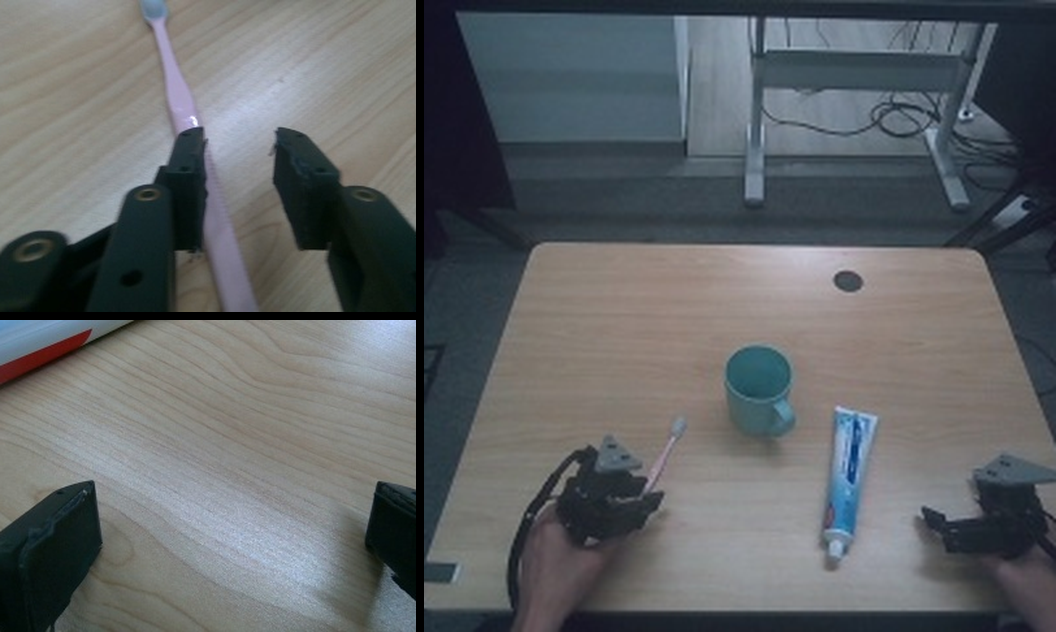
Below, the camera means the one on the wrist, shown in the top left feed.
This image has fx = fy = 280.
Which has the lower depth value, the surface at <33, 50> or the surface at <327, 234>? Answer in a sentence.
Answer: Comparing the surface at <33, 50> and the surface at <327, 234>, the smaller distance from the camera belongs to the surface at <327, 234>.
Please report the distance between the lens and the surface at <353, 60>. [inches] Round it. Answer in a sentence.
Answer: The estimated depth of the surface at <353, 60> from the camera is 6 in.
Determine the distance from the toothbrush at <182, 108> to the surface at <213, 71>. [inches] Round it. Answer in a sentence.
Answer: The distance of the toothbrush at <182, 108> from the surface at <213, 71> is about 1 in.
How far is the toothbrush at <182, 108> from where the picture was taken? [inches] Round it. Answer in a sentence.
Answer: The camera is separated from the toothbrush at <182, 108> by 5 in.
